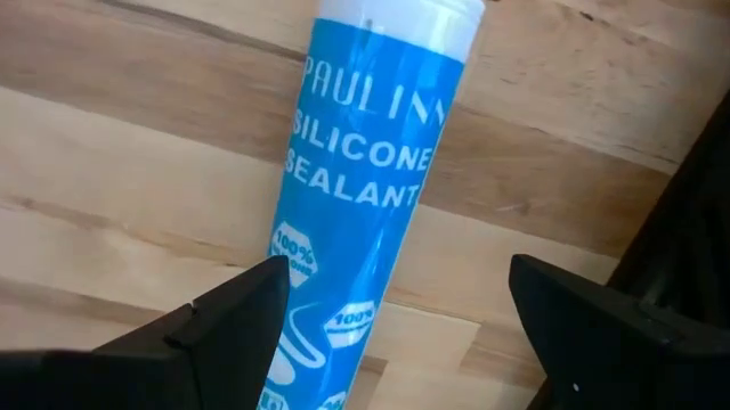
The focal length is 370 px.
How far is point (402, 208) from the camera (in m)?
0.118
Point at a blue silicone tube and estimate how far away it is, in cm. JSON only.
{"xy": [389, 47], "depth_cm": 9.7}
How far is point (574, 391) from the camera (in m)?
0.080
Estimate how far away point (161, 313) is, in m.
0.182
